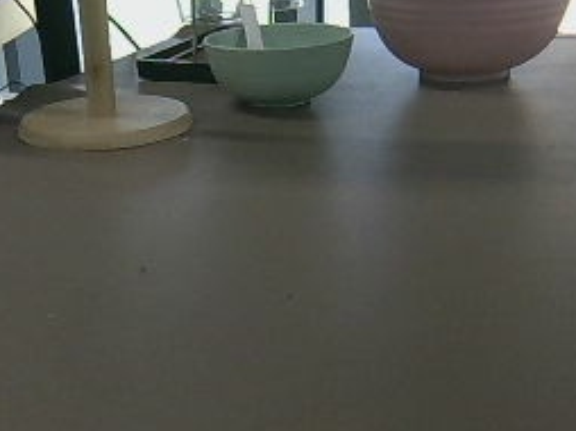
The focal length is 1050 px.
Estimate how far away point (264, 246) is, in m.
0.622
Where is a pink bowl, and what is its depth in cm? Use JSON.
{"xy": [461, 32], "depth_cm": 91.9}
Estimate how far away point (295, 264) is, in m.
0.592
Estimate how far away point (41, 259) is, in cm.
62.7
